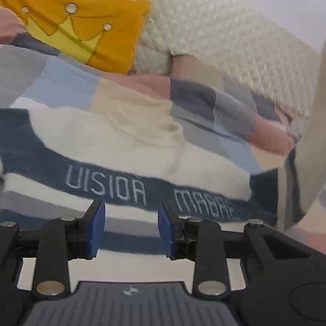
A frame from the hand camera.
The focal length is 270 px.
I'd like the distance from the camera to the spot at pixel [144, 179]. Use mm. Approximately 473mm
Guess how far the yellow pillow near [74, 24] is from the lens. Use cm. Approximately 89.0cm
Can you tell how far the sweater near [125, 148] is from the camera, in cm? Approximately 52.5cm
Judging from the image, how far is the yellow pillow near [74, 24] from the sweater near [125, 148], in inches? Approximately 26.0in
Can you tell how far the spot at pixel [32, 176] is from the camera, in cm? Approximately 34.8cm
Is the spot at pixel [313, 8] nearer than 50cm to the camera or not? No
